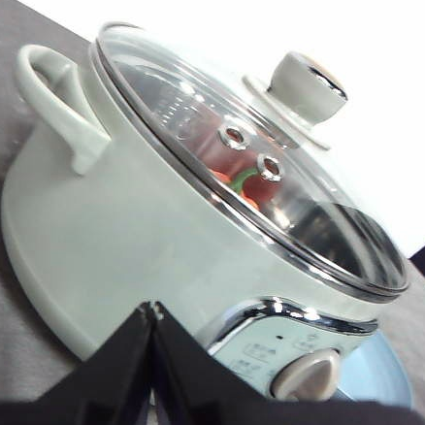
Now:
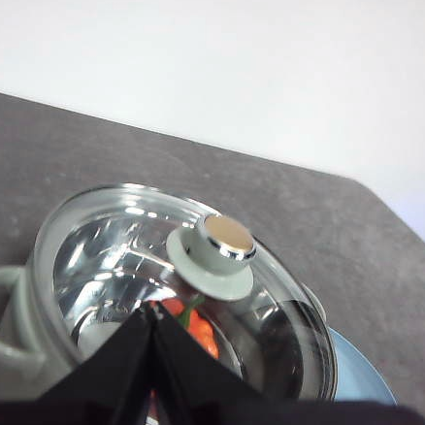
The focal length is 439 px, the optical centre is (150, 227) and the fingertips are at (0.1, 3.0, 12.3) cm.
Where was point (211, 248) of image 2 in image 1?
[308, 75]
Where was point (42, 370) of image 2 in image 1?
[103, 155]
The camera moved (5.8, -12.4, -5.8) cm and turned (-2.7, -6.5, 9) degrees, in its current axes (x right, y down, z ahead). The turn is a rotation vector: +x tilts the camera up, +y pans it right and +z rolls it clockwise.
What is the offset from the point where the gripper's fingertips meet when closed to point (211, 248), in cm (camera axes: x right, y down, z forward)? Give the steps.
Match in image 1: (308, 75)
Lens distortion: small
With the camera's turn undone = (308, 75) rotated by (2.7, 6.5, -9) degrees = (341, 15)
Parallax in y = 15 − 248 = -233 px
Pixels from centre = 15 − 227 = -212 px
Depth = (focal length × move down − pixels from centre × move ahead) / parallax = (439 × (-12.4) − (-212) × (-5.8)) / (-233) = (-5443.6 − 1229.6) / (-233) = -6673.2 / (-233) = 28.6 cm
Right of the camera = (x − centre x) × depth / focal length = (211 − 150) × 28.6 / 439 = 4.0 cm
Down from the camera = (y − centre y) × depth / focal length = (248 − 227) × 28.6 / 439 = 1.4 cm
Offset = (right, down, depth) − fingertips = (4.0, 1.4, 28.6) − (0.1, 3.0, 12.3) = (3.9, -1.6, 16.3) cm
Between the fingers? no
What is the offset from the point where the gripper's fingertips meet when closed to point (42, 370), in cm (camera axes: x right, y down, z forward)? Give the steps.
Match in image 1: (103, 155)
Lens distortion: small
With the camera's turn undone = (103, 155) rotated by (2.7, 6.5, -9) degrees = (140, 139)
Parallax in y = 139 − 370 = -231 px
Pixels from centre = 139 − 227 = -88 px
Depth = (focal length × move down − pixels from centre × move ahead) / parallax = (439 × (-12.4) − (-88) × (-5.8)) / (-231) = (-5443.6 − 510.4) / (-231) = -5954 / (-231) = 25.8 cm
Right of the camera = (x − centre x) × depth / focal length = (42 − 150) × 25.8 / 439 = -6.3 cm
Down from the camera = (y − centre y) × depth / focal length = (370 − 227) × 25.8 / 439 = 8.4 cm
Offset = (right, down, depth) − fingertips = (-6.3, 8.4, 25.8) − (0.1, 3.0, 12.3) = (-6.4, 5.4, 13.5) cm
Between the fingers? no
